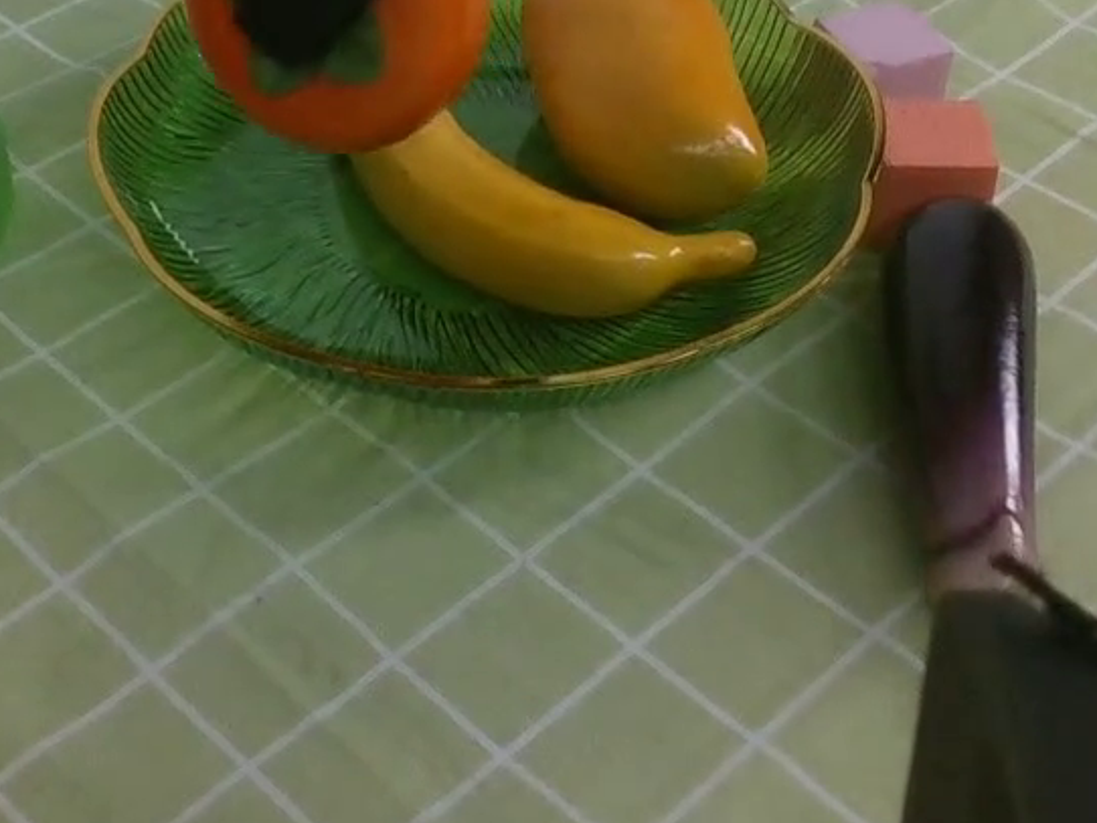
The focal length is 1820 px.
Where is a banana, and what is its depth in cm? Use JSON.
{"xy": [537, 247], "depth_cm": 51.3}
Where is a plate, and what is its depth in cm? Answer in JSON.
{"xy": [268, 247], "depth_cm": 55.2}
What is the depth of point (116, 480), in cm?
48.2
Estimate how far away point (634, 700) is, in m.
0.429
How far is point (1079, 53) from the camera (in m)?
0.644
